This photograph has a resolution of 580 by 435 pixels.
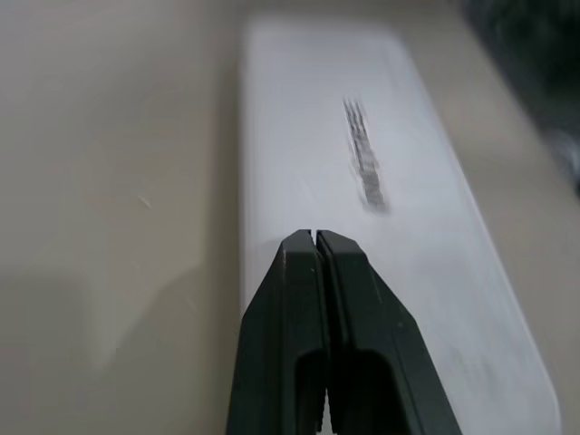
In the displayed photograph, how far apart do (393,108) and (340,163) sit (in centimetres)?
3.7

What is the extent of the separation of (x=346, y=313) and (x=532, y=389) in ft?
0.214

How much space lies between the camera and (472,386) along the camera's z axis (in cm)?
9.3

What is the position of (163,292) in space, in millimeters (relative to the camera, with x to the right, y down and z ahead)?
(-41, 24, 117)

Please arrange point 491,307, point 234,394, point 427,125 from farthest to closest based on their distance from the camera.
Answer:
point 427,125 > point 491,307 > point 234,394

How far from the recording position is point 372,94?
0.144 m

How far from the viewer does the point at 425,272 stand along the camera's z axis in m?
0.103

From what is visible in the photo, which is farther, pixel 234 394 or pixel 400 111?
pixel 400 111

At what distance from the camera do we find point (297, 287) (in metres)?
0.066

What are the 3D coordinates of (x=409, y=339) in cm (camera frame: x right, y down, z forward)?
(2.1, 2.1, 6.2)

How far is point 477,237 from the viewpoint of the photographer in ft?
0.368

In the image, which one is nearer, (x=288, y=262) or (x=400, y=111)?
(x=288, y=262)

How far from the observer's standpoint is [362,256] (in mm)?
75

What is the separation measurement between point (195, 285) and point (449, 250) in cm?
8.1

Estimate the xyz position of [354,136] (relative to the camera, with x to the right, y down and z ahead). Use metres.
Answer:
(0.024, -0.030, 0.132)

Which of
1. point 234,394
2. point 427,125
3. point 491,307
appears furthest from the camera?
point 427,125

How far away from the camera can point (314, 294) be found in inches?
2.59

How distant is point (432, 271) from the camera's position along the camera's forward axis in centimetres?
10.4

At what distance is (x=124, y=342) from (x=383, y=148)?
0.355 feet

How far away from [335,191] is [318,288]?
0.057 metres

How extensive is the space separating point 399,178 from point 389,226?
20 millimetres

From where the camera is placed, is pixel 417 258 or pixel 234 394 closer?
pixel 234 394

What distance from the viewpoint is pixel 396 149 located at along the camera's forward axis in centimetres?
12.9
